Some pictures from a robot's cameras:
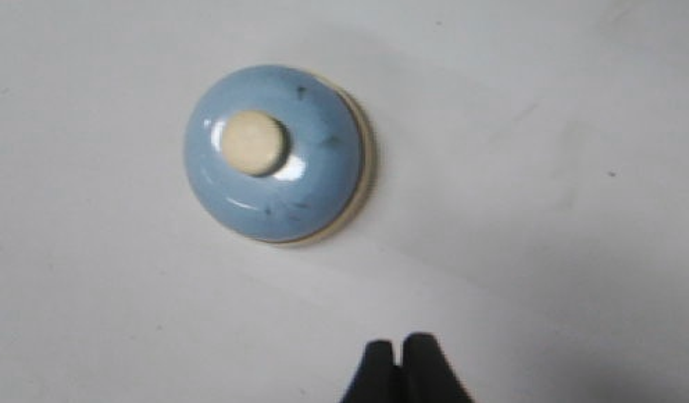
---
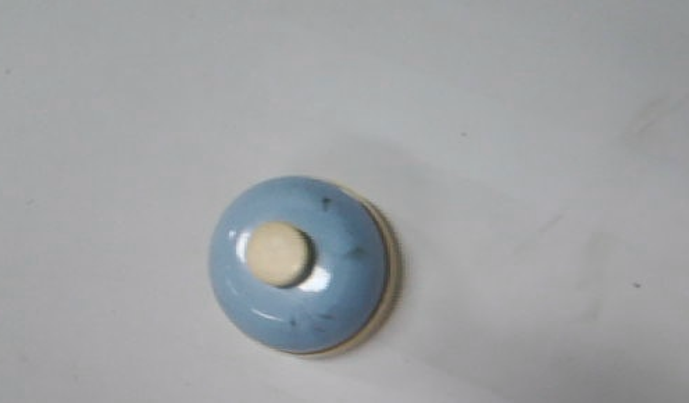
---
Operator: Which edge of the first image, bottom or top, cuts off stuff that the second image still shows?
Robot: top
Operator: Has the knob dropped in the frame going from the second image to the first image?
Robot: no
